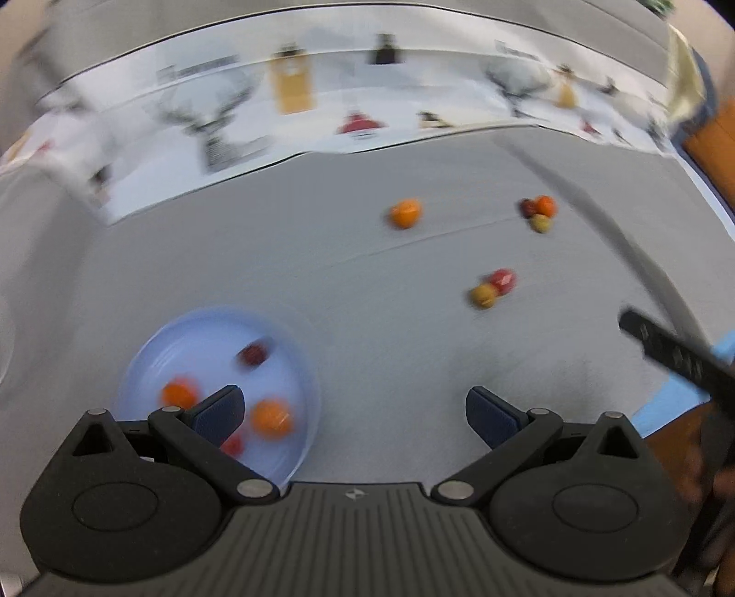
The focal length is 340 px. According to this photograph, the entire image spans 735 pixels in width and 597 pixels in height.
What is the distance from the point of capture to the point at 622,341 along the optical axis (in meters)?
0.348

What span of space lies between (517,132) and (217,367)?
2.109ft

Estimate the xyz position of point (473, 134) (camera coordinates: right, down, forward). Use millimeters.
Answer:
(210, -312, 540)

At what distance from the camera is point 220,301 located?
14.29 inches

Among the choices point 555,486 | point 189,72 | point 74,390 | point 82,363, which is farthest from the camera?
point 189,72

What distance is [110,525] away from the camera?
0.128ft

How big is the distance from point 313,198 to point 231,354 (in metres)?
0.239

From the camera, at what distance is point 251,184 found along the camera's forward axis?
0.459m

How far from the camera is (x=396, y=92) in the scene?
54.0cm

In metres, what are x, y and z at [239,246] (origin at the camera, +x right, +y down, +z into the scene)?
(-0.148, -0.074, 0.403)

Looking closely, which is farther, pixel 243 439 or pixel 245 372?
pixel 245 372

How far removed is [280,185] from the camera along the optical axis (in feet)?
1.503

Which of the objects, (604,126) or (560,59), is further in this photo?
(604,126)

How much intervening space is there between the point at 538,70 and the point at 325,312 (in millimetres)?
677

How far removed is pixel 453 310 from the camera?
36.9cm

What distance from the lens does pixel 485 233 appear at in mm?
429

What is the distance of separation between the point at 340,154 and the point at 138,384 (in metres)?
0.426

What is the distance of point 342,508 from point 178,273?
39.7cm

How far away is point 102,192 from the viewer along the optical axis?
405 mm

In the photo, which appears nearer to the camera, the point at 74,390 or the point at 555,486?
the point at 555,486

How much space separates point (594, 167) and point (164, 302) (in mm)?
782

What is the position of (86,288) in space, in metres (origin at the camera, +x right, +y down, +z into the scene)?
(-0.343, -0.023, 0.331)

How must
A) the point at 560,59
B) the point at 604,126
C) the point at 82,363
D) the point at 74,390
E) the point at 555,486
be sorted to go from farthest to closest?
the point at 604,126, the point at 560,59, the point at 82,363, the point at 74,390, the point at 555,486
